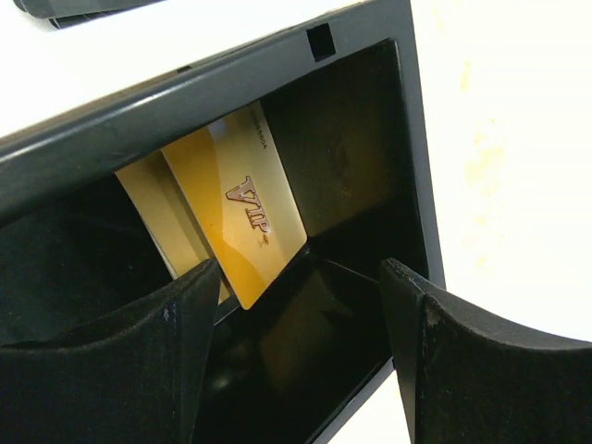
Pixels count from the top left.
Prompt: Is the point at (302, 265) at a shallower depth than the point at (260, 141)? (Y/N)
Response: N

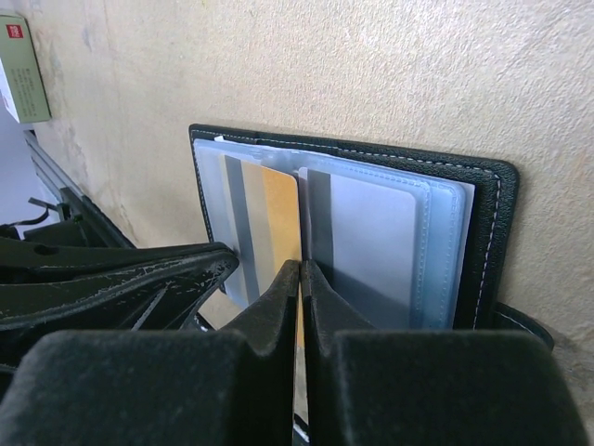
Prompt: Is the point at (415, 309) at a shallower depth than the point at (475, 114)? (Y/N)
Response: N

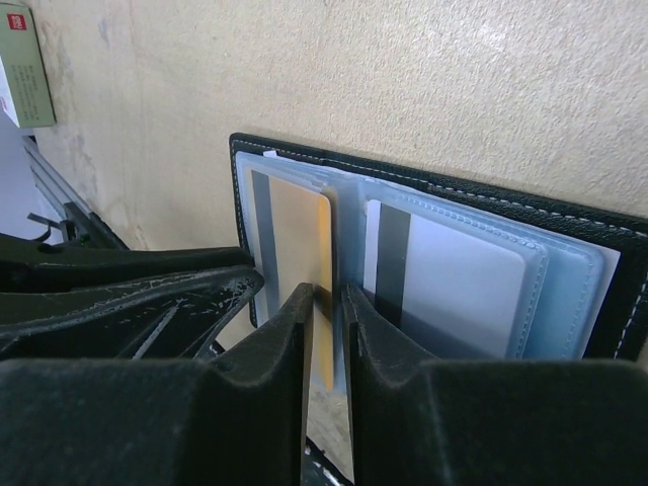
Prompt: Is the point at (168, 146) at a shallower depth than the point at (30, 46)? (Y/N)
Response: Y

